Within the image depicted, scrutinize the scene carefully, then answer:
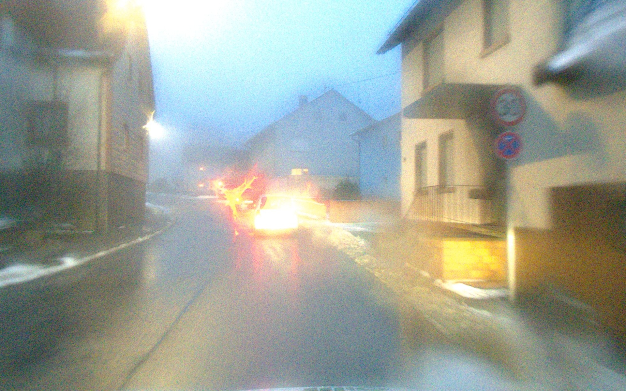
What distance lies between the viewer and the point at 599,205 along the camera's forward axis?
23.5 feet

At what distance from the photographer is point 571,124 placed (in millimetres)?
7833

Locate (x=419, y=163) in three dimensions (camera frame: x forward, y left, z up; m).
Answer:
(14.83, -2.85, 0.77)

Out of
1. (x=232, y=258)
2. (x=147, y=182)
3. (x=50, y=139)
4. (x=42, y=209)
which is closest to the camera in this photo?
(x=232, y=258)

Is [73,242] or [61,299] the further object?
[73,242]

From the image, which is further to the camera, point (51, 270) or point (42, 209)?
point (42, 209)

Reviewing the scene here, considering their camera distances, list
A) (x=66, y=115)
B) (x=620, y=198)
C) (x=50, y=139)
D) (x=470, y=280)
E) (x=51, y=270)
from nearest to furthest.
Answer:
(x=620, y=198) → (x=470, y=280) → (x=51, y=270) → (x=50, y=139) → (x=66, y=115)

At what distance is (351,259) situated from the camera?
12.3 m

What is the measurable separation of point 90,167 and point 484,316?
15074 mm

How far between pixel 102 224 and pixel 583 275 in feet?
49.9

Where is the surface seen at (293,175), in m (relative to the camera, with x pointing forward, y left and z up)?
(40.24, 1.90, 1.20)

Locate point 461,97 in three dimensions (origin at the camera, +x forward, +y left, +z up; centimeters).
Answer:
(930, -254, 159)

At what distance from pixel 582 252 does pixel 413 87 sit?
849 centimetres

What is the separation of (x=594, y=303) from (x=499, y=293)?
164 cm

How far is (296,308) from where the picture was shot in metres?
7.39

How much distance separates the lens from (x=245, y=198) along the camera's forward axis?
31.1 metres

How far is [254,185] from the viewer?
159 ft

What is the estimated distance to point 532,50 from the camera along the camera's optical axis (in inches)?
350

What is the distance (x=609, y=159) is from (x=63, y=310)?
755 centimetres

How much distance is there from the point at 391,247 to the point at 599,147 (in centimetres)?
790

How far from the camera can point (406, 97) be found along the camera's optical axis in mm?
15731

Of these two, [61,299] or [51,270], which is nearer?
[61,299]

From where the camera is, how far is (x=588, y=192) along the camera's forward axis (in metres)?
7.41
